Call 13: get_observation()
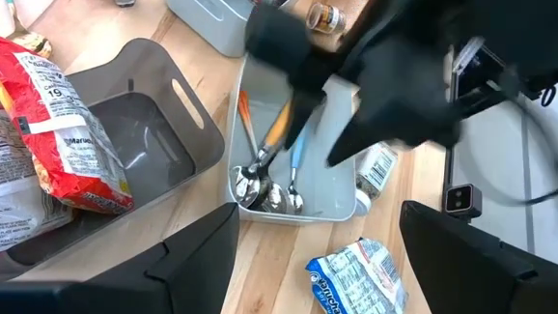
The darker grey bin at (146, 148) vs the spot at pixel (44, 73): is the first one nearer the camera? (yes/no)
No.
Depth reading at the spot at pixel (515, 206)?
78.2 inches.
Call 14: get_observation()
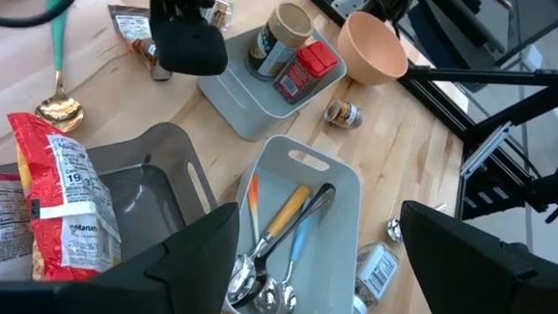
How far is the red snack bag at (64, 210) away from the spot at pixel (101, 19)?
12.3 inches.
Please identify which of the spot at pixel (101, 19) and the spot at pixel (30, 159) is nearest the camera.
The spot at pixel (30, 159).
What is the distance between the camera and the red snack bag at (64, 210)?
7.9 inches.
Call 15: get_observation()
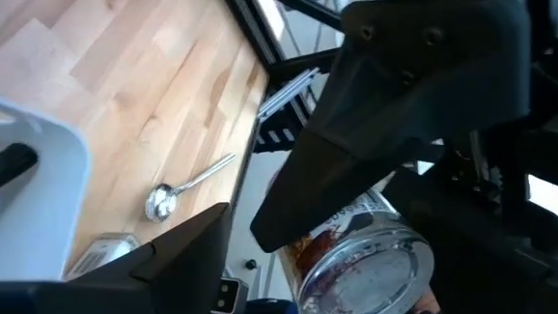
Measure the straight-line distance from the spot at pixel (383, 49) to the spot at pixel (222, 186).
16.2 inches.
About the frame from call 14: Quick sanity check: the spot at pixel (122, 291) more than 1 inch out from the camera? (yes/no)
Yes.
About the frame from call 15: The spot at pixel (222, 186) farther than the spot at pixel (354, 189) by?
15.5 inches.
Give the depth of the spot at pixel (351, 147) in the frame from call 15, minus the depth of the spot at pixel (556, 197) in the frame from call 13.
-84.4 inches.
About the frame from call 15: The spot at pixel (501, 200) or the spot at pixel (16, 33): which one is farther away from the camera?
The spot at pixel (16, 33).
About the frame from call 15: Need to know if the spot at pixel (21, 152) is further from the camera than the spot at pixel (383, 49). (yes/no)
Yes.
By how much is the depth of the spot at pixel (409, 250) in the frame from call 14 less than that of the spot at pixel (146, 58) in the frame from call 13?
8.4 inches.
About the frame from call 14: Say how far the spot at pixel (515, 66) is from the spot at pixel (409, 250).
76.5 inches.
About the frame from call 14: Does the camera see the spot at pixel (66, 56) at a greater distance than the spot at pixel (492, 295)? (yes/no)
Yes.
